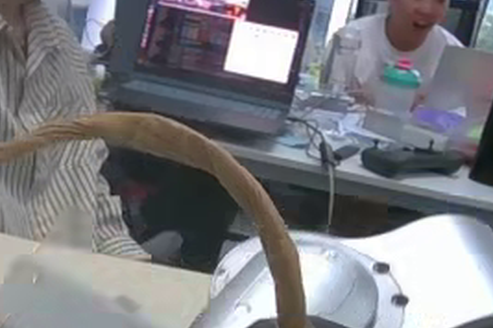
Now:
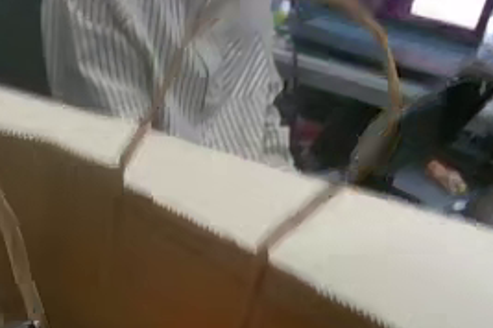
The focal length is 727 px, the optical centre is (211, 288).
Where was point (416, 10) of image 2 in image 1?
[228, 68]
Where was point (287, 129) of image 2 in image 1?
[117, 198]
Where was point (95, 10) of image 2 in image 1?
out of view
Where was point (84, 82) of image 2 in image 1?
out of view
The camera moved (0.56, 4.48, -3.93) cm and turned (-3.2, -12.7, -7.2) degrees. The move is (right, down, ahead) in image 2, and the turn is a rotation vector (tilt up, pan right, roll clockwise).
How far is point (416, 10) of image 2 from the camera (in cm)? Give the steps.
In image 1: (228, 68)
Lens distortion: too large to triangulate
Estimated depth ~ 106.7 cm
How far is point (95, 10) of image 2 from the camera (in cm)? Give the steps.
In image 1: out of view, so can't triangulate
Estimated depth ~ 91.0 cm
